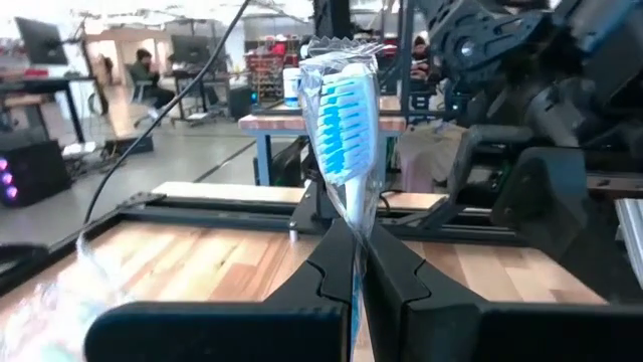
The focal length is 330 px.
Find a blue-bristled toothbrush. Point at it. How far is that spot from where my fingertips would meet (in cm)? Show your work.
Where the fingertips would meet: pixel (353, 240), depth ~ 11.0 cm
Blue-bristled toothbrush: pixel (347, 121), depth ~ 8.9 cm
Forward = object depth - fingertip depth = 8.9 - 11.0 = -2.1 cm
Right of the fingertips ~ -0.4 cm
Down from the fingertips ~ -3.6 cm
Total distance = sqrt(forward**2 + right**2 + down**2) = sqrt((-2.1)**2 + (-0.4)**2 + (-3.6)**2) = 4.2 cm
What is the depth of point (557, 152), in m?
0.17
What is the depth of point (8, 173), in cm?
254.6
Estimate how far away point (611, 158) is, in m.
0.18
